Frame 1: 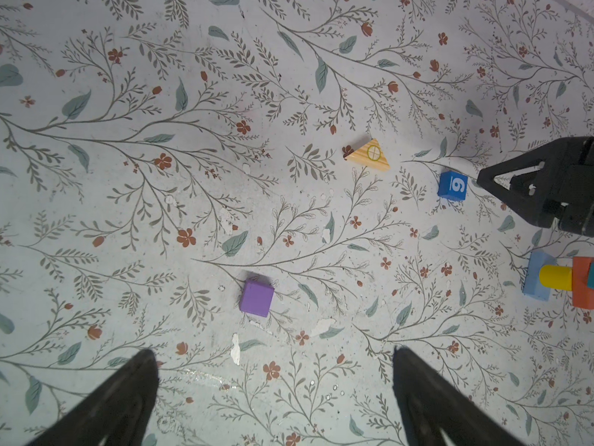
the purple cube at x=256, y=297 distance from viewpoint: 257mm
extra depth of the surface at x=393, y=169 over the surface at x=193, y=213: 75mm
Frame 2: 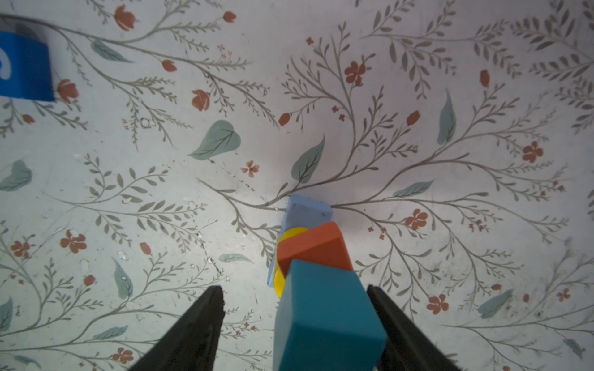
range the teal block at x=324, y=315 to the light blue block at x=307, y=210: 72mm
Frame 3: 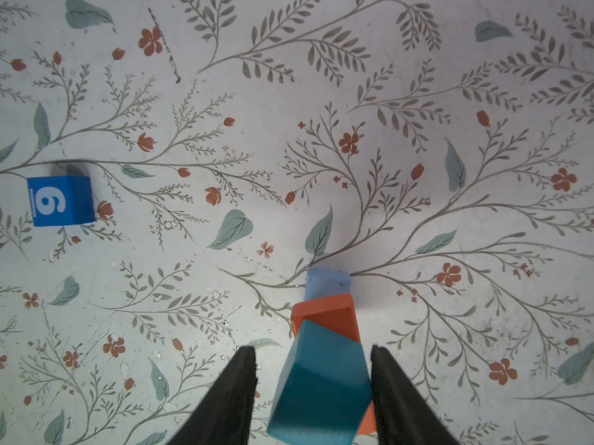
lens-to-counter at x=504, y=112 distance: 151mm
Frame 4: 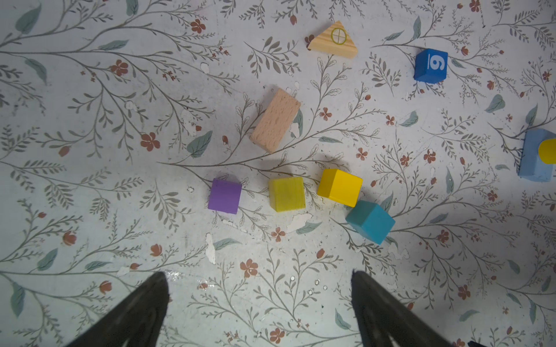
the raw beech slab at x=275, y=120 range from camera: 207mm
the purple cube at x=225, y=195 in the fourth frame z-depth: 197mm
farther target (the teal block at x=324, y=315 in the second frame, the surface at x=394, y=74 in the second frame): the surface at x=394, y=74 in the second frame
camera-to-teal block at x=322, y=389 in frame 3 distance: 87mm
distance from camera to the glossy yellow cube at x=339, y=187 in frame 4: 199mm
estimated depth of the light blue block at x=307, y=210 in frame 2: 131mm
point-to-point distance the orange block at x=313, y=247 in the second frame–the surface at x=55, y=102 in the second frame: 172mm
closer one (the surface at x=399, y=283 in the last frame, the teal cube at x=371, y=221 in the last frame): the teal cube at x=371, y=221 in the last frame
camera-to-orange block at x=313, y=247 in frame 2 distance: 86mm
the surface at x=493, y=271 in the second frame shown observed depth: 166mm
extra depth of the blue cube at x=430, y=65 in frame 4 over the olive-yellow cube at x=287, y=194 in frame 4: 41mm
